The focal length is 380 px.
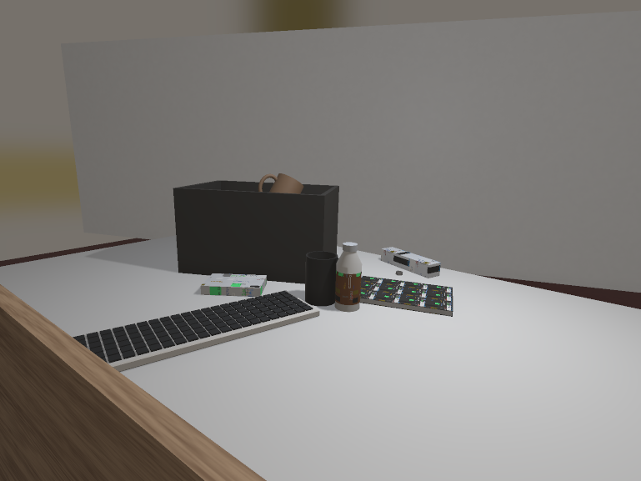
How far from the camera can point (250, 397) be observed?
1.657ft

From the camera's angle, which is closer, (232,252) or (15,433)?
(15,433)

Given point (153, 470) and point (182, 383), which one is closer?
point (153, 470)

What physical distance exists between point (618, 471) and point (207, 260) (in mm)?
849

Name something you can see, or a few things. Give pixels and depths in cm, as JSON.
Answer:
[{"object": "book", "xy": [407, 295], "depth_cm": 84.5}, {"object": "mug", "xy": [320, 278], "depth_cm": 78.8}, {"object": "box", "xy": [411, 262], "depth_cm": 104.4}, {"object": "bottle", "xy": [348, 279], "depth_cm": 76.3}]

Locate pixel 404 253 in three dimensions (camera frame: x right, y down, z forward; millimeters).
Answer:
(243, 40, 1089)

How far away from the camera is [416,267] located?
103.1cm

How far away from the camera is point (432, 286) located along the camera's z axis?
90.8 cm

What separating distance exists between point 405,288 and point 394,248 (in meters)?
0.266

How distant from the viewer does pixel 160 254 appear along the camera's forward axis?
1.148 metres

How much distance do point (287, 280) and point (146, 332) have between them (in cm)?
37.2

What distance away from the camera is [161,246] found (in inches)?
48.89

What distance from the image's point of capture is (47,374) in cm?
33.5

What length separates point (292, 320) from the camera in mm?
718

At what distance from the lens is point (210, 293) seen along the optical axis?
33.30 inches

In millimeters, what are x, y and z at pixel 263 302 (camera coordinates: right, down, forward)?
(-115, 127, 774)

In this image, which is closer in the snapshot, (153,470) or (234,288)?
(153,470)

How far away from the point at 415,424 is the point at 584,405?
0.796 ft
